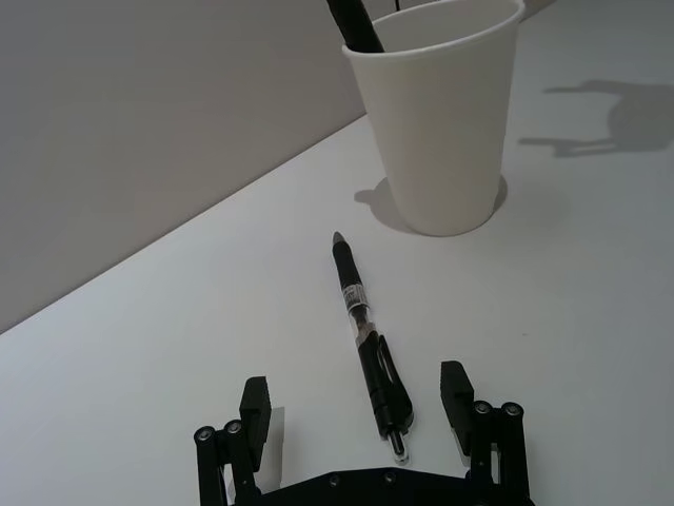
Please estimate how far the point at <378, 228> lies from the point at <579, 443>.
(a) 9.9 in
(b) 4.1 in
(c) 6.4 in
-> (c) 6.4 in
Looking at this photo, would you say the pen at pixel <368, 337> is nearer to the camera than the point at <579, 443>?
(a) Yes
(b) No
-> (b) No
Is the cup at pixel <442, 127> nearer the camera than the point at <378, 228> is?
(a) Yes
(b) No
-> (a) Yes
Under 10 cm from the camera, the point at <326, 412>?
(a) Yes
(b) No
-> (b) No
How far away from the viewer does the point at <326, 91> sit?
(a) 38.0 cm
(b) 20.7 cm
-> (a) 38.0 cm
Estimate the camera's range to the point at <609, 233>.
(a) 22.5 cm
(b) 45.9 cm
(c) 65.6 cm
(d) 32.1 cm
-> (a) 22.5 cm
